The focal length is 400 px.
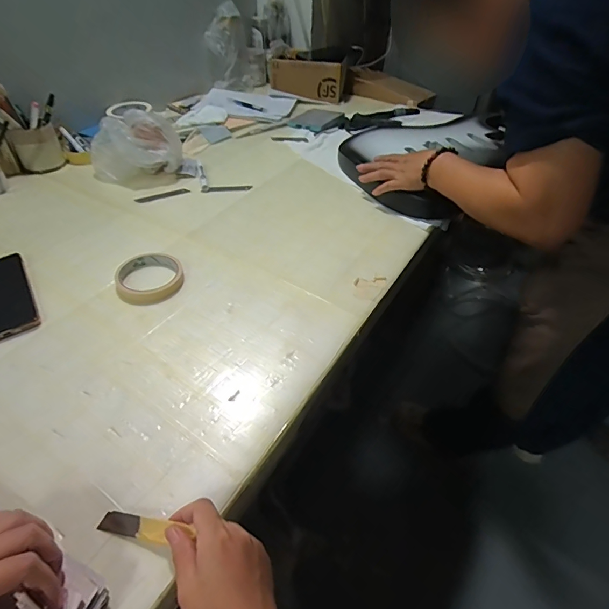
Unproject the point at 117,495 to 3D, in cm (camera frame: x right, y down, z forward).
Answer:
(-17.4, 17.8, 37.3)

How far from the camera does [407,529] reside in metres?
1.11

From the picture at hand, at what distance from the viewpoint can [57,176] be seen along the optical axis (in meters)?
0.95

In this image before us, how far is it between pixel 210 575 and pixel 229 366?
0.760ft

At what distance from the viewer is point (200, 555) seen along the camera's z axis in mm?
300

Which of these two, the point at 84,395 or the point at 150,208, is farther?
the point at 150,208

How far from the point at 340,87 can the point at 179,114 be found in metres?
0.44

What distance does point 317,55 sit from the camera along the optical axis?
3.838ft

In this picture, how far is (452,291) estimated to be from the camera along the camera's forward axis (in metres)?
1.82

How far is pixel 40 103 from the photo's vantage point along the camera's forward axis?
83.7 cm

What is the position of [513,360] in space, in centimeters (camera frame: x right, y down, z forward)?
(42.8, 11.4, 82.0)

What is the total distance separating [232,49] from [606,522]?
5.251 ft

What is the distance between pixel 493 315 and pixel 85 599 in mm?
1707

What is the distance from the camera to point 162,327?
527mm

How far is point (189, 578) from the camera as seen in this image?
0.30 m

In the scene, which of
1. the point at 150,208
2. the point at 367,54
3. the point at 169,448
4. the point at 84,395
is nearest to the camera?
the point at 169,448

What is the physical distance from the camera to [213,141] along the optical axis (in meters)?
0.94

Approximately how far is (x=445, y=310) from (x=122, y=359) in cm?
146.2

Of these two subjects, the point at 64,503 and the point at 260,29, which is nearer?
the point at 64,503

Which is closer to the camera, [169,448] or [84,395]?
[169,448]

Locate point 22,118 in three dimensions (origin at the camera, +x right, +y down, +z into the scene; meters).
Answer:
(-0.612, -0.403, 0.869)

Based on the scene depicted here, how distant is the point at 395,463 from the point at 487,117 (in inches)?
37.12

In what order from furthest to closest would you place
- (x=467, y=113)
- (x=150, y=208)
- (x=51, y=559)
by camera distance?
(x=467, y=113) → (x=150, y=208) → (x=51, y=559)
